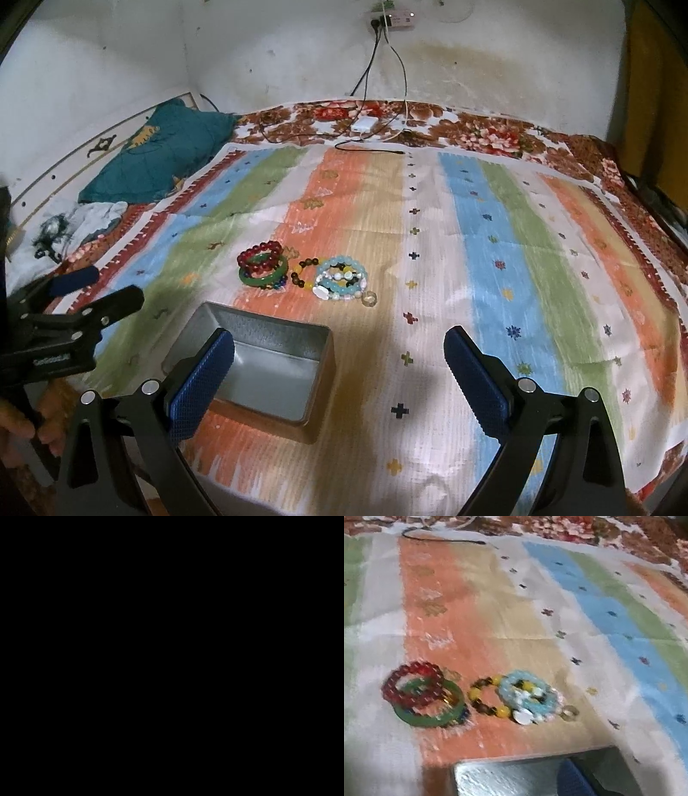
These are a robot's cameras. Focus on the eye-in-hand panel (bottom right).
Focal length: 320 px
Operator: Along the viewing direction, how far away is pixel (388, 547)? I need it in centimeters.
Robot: about 61 cm
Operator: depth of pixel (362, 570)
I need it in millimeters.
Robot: about 516 mm
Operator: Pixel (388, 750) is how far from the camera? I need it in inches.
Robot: about 10 in
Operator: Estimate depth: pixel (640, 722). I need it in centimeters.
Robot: about 39 cm
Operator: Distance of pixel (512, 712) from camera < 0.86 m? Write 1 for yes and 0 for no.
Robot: 1
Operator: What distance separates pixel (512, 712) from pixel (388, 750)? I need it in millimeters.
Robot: about 140 mm
